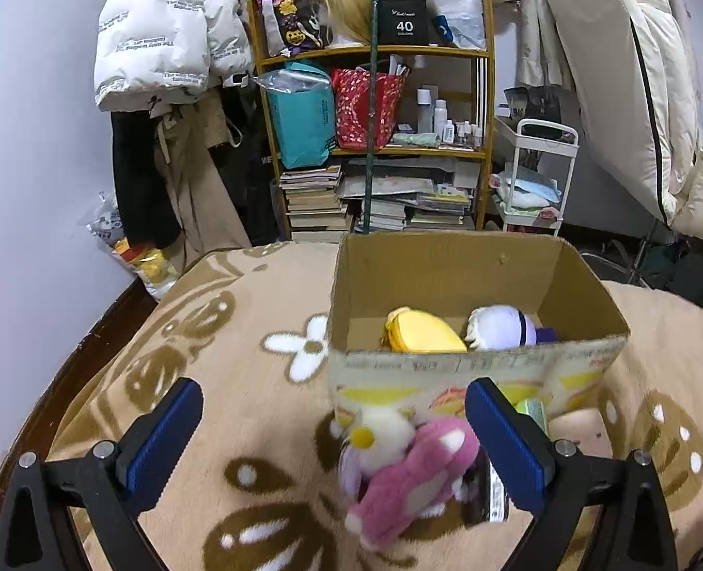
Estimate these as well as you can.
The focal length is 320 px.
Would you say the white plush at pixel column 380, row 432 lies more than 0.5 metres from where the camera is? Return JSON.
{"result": false}
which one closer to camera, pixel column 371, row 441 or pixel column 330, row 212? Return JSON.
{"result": "pixel column 371, row 441"}
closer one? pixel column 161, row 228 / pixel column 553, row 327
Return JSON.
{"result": "pixel column 553, row 327"}
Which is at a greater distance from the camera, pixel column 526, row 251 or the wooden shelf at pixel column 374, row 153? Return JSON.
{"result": "wooden shelf at pixel column 374, row 153"}
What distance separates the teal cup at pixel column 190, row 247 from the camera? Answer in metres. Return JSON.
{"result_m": null}
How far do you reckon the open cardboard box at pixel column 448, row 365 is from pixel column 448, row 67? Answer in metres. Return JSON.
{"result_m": 1.150}
